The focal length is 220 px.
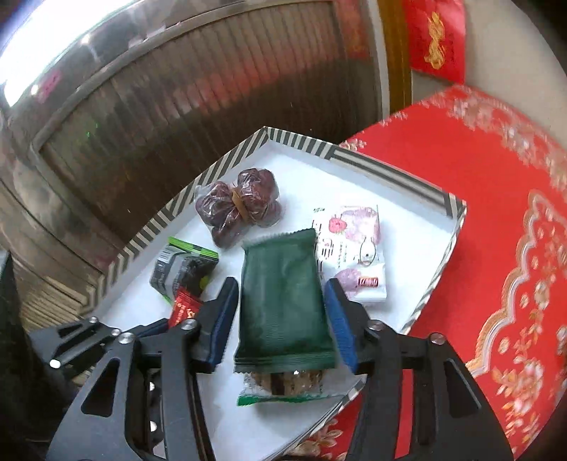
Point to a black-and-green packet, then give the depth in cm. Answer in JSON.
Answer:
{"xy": [181, 266], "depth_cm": 15.8}

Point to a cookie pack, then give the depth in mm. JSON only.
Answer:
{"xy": [284, 385], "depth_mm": 97}

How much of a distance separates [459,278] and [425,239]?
43 mm

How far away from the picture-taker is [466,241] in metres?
0.130

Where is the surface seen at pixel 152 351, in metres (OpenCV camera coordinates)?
(-0.048, 0.045, 0.062)

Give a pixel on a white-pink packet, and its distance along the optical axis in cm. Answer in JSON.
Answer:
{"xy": [354, 248], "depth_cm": 13.7}

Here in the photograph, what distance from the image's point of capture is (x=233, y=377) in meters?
0.125

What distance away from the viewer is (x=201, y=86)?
27.2cm

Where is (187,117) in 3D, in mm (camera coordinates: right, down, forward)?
(-149, -184, 291)

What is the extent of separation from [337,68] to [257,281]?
484mm

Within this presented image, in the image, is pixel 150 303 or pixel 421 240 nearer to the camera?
pixel 421 240

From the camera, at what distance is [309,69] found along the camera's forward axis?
0.347m

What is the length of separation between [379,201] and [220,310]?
0.150 m

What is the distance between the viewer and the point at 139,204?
0.326 m

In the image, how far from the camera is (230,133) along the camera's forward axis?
353 mm

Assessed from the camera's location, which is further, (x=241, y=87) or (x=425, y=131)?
(x=241, y=87)

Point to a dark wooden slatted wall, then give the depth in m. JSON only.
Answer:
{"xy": [177, 114], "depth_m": 0.279}

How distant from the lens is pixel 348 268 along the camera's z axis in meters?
0.133

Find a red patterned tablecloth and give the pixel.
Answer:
[496,220]

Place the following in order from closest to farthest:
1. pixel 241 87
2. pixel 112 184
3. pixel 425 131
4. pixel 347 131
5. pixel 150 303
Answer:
pixel 150 303 < pixel 425 131 < pixel 112 184 < pixel 241 87 < pixel 347 131

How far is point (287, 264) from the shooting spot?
13.2 centimetres

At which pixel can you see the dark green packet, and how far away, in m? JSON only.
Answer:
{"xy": [284, 298], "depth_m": 0.117}
